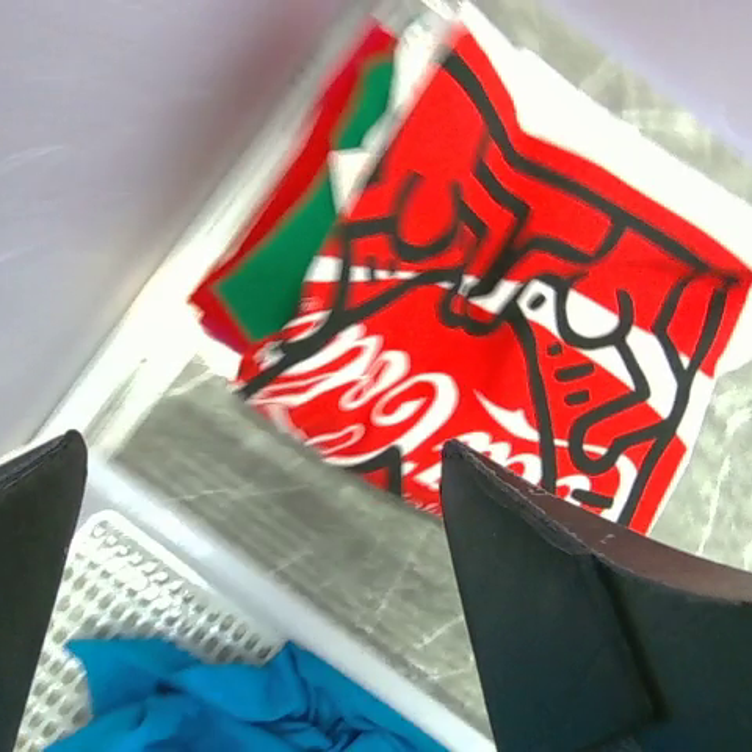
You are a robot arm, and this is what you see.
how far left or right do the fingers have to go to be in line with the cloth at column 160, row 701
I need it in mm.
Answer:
left: 63
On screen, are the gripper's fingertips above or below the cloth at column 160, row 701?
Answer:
above
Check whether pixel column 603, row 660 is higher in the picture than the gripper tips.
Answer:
no
